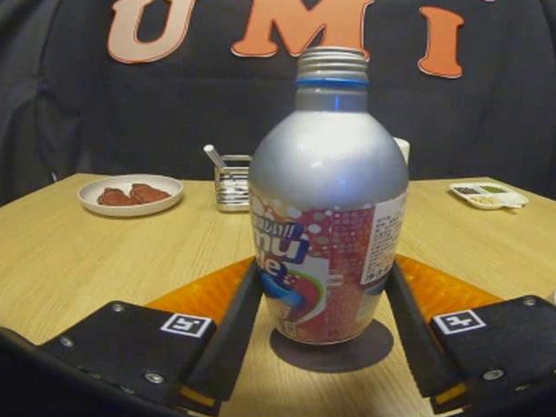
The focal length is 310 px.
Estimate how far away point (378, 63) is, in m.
0.698
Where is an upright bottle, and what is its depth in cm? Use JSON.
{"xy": [327, 216], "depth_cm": 9.6}
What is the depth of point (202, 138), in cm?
67.7
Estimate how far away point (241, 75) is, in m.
0.644
